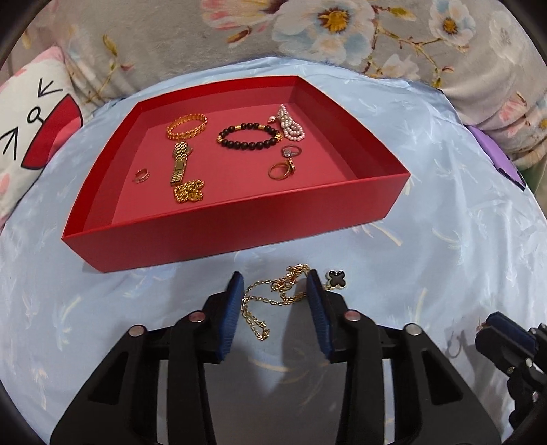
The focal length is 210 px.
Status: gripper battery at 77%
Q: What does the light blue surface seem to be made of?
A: It seems to be made of fabric.
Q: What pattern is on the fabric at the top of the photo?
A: It has a floral pattern.
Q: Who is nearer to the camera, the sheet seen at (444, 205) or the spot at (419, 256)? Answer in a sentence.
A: The spot at (419, 256) is nearer.
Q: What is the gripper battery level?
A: 77%
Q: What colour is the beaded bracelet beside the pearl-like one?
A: The beaded bracelet is mostly black.
